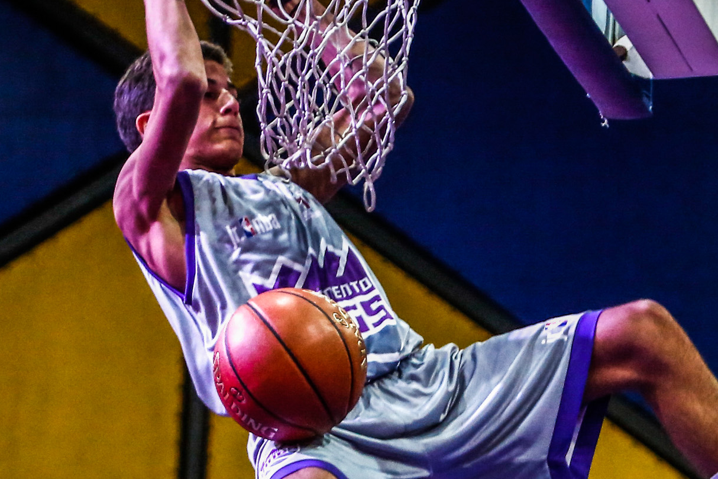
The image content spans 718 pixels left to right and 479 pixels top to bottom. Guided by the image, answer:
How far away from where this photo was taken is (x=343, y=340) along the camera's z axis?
219 inches

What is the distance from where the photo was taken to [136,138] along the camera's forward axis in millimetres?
6556

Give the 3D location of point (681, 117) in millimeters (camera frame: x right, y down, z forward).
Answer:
(2200, -832, 15207)

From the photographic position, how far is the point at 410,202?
15.4m

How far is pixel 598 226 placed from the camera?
15178 mm

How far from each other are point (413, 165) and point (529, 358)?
366 inches

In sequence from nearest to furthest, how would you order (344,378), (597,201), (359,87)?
(344,378)
(359,87)
(597,201)

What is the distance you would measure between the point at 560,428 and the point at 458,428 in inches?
11.0

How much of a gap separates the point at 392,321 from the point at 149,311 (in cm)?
953

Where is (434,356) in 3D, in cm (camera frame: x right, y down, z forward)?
(21, 33, 622)

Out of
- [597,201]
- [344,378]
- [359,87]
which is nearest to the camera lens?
[344,378]

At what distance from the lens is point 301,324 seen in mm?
5525

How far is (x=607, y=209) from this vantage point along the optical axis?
598 inches

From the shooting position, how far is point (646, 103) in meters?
6.30

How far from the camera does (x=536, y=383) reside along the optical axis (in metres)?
6.09

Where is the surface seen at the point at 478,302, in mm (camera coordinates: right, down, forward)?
(809, 429, 15150)

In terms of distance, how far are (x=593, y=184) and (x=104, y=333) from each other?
3578 millimetres

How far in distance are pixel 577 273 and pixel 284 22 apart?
8.35 m

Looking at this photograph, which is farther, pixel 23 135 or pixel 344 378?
pixel 23 135

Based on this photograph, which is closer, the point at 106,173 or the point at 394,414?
the point at 394,414

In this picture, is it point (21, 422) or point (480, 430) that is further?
point (21, 422)

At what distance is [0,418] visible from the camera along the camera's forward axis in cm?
1582

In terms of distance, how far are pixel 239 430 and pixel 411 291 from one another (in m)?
1.58
